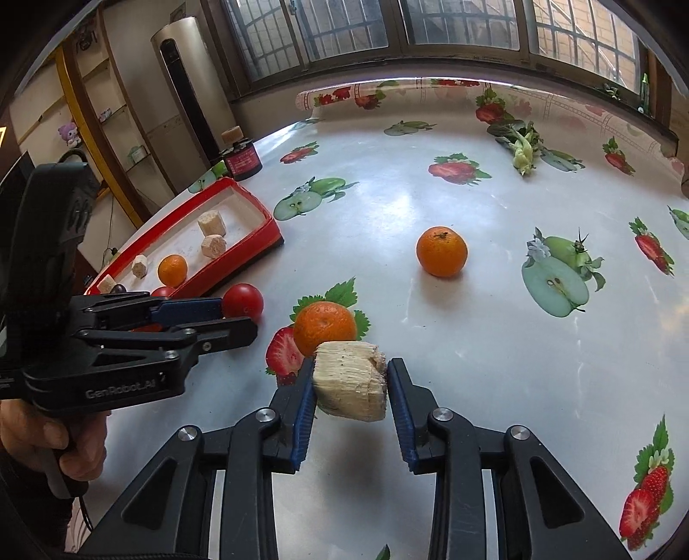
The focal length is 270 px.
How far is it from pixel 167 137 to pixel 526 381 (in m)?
2.470

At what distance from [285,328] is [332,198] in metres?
0.162

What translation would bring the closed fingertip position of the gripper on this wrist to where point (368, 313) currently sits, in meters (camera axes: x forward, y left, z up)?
(0.044, -0.010, 0.025)

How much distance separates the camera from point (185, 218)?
0.329m

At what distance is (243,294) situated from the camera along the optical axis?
17.6 centimetres

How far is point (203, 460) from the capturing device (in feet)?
0.197

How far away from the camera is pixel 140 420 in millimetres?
151

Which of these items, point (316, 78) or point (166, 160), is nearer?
point (316, 78)

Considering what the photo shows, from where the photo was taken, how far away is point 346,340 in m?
0.146

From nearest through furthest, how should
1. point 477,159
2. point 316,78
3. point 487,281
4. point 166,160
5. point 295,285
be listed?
point 487,281 < point 295,285 < point 477,159 < point 316,78 < point 166,160

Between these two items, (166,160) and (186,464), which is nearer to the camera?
(186,464)

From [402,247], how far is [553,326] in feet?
0.421

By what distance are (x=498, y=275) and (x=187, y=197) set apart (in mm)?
481

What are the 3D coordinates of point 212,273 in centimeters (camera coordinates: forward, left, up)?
(20.5, 11.9, 2.0)

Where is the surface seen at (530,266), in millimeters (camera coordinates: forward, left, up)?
(167, -136, 23)

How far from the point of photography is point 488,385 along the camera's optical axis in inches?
4.99

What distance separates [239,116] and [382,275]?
7.337 feet

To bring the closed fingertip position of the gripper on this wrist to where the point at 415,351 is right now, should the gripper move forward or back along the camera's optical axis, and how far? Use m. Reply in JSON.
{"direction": "forward", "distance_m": 0.022}

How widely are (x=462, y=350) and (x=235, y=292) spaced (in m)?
0.155

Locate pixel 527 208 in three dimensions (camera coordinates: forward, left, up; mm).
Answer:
(207, -171, 86)

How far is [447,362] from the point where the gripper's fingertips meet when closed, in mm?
55

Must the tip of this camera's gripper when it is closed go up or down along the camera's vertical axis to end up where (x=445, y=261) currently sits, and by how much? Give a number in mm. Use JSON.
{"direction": "up", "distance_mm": 59}

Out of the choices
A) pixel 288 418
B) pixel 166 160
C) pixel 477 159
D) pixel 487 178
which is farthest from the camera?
pixel 166 160

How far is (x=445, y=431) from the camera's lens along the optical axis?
0.070 m

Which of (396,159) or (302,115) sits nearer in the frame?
(396,159)

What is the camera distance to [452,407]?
125 mm

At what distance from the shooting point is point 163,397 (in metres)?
0.086
